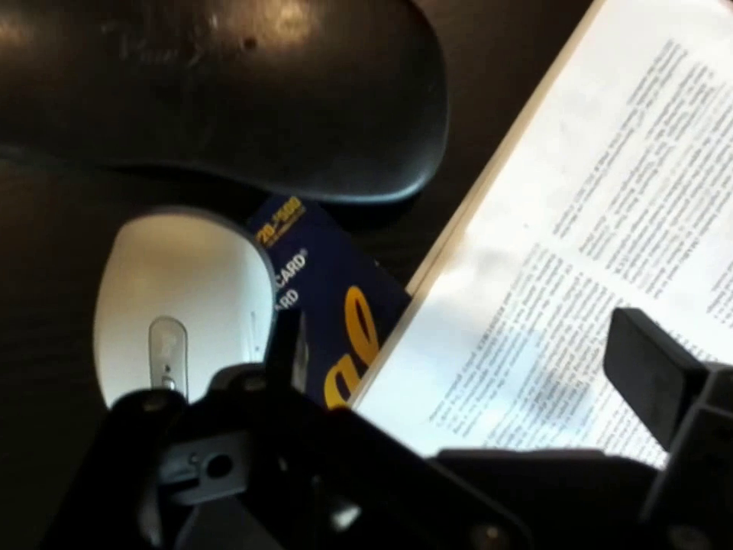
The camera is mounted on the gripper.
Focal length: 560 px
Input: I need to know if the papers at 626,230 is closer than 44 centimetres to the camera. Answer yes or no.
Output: yes
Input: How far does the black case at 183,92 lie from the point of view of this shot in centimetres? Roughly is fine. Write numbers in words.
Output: seventeen centimetres
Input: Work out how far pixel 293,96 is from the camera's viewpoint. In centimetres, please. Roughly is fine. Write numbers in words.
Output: seventeen centimetres
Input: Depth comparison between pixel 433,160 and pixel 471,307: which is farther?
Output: pixel 471,307
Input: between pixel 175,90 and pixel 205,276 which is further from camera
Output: pixel 205,276
